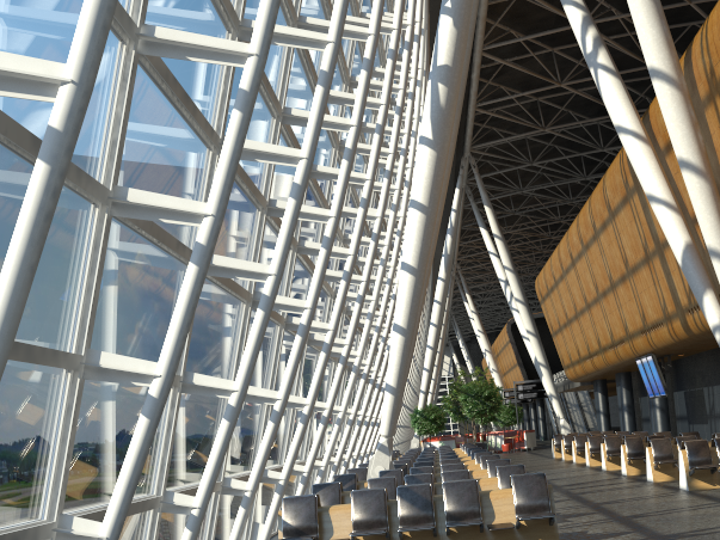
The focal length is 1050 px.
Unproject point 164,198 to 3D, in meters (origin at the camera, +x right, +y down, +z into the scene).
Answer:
(-1.31, -0.46, 7.35)

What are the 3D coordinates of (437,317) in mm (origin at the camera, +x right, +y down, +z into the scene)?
(3814, 2314, 51714)

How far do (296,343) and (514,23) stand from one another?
106ft

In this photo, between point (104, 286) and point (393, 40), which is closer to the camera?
point (104, 286)

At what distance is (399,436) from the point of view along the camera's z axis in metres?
57.6

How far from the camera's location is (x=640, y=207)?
25.6 meters

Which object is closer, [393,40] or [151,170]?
[151,170]

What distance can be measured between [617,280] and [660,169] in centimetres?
907

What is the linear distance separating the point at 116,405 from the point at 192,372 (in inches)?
90.8

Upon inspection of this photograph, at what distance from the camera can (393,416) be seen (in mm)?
19752

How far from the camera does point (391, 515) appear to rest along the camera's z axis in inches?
476

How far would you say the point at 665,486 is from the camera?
62.9ft

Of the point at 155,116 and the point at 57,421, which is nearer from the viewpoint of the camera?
the point at 57,421

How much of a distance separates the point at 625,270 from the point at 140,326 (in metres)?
22.7

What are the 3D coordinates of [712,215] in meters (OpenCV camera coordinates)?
(6.45, -1.01, 19.09)

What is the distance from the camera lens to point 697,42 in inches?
736

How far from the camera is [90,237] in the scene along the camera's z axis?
7270 millimetres

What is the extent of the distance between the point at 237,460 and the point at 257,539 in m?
1.97

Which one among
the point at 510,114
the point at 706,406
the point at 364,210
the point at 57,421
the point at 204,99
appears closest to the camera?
the point at 57,421

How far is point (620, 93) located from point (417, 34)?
4.66 meters

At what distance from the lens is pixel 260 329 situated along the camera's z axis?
985 cm

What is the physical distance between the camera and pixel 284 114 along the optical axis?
42.4 feet

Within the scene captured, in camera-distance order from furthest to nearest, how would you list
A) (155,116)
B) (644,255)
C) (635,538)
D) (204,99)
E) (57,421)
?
(644,255)
(635,538)
(204,99)
(155,116)
(57,421)
